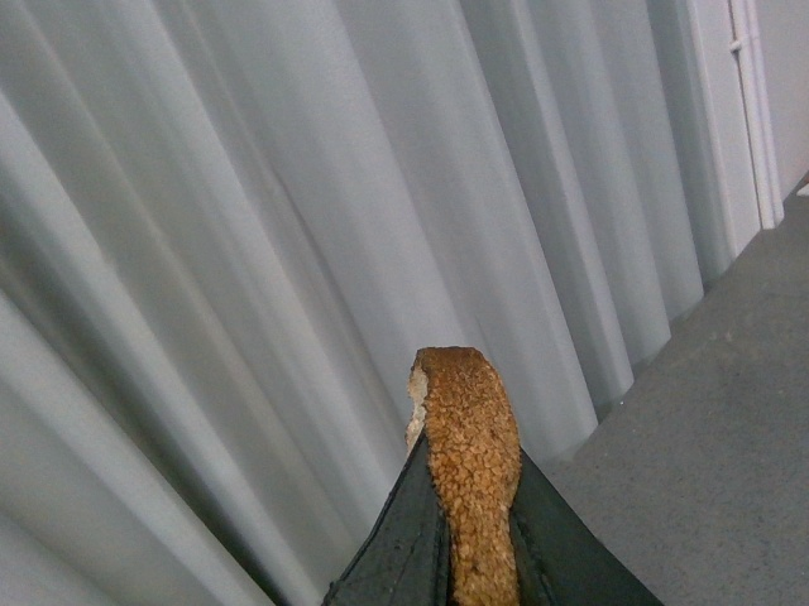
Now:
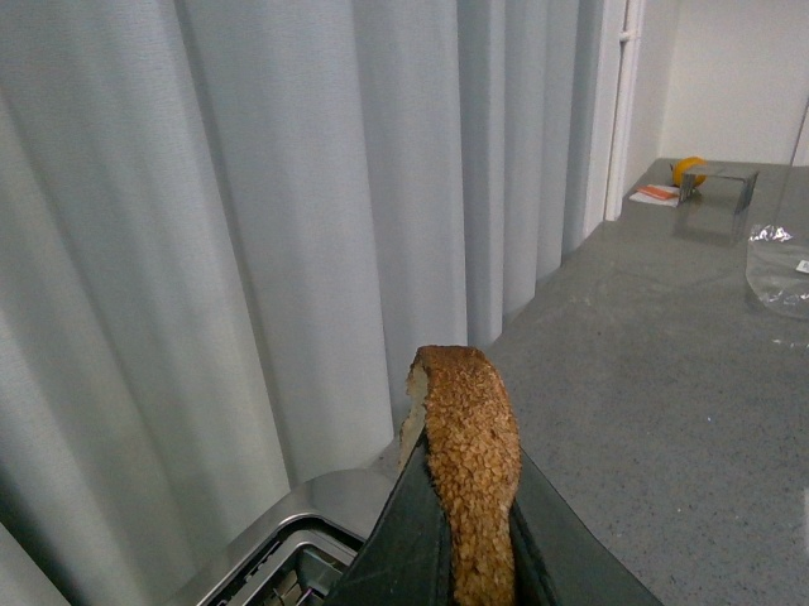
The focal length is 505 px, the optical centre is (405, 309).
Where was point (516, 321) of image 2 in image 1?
[649, 368]
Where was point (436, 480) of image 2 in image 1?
on the gripper
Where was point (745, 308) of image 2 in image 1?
out of view
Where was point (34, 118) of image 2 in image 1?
[235, 334]
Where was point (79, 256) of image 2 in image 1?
[271, 406]
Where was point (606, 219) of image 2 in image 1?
[763, 227]
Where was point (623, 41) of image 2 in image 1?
[736, 49]
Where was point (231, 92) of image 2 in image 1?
[345, 275]
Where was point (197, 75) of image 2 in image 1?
[322, 268]
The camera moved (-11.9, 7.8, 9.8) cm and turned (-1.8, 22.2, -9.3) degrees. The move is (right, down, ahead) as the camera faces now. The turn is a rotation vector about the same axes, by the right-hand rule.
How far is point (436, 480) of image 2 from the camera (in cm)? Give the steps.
Same point in image 1: it moves with the camera, so can't triangulate
Depth by eye: about 7.5 cm
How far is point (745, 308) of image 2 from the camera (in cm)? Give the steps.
Same point in image 1: out of view, so can't triangulate
Depth by eye: about 68.6 cm
